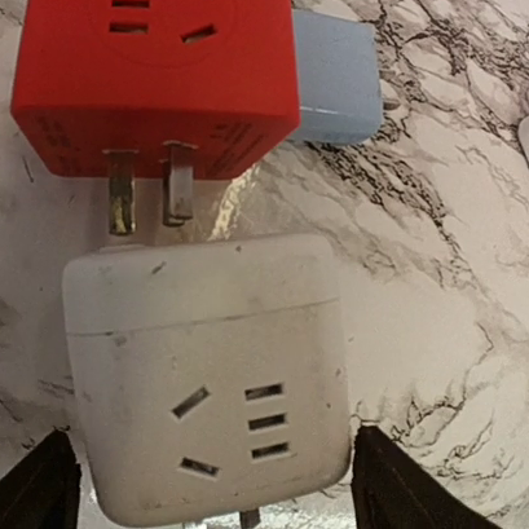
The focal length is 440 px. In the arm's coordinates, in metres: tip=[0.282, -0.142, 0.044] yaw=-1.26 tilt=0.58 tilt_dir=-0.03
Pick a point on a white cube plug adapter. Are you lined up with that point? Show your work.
White cube plug adapter: pixel (207, 347)
Spot straight below the gripper: (215, 454)
Gap right in the picture ≈ -0.003 m
Gap up in the picture ≈ 0.028 m
Picture right, in the arm's axes = (cos(yaw), sin(yaw)) = (cos(-1.26), sin(-1.26)) = (0.306, -0.952)
Picture up, in the arm's axes = (-sin(yaw), cos(yaw)) = (0.952, 0.306)
Move = gap right * picture right + gap up * picture up = -0.003 * (0.306, -0.952) + 0.028 * (0.952, 0.306) = (0.026, 0.011) m
Goal = tip + move = (0.282, -0.142) + (0.026, 0.011) = (0.308, -0.131) m
Length of the move = sqrt(0.026^2 + 0.011^2) = 0.028 m
Lined up (within 0.02 m)? 0.028 >= 0.02, so no
